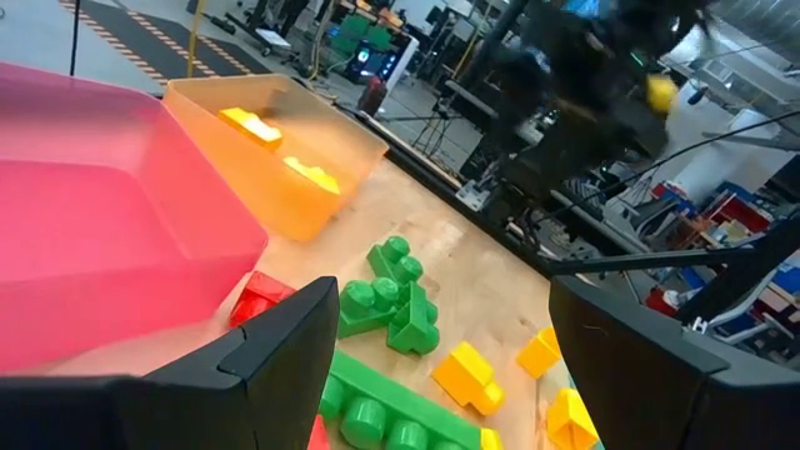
Q1. Which way, left or right in the camera's view, would the red block seen at (265, 293) move if kicked on the side turned toward the yellow block seen at (463, 374)?
[A] left
[B] right
A1. [A] left

Q2. Measuring in pixels up from the bottom edge of the photo, is the red block seen at (265, 293) at a lesser height than the yellow block seen at (463, 374)?
[A] no
[B] yes
A2. [A] no

Q3. Is the yellow block seen at (463, 374)'s center x pixel coordinate greater than the red block seen at (265, 293)'s?
[A] no
[B] yes
A3. [B] yes

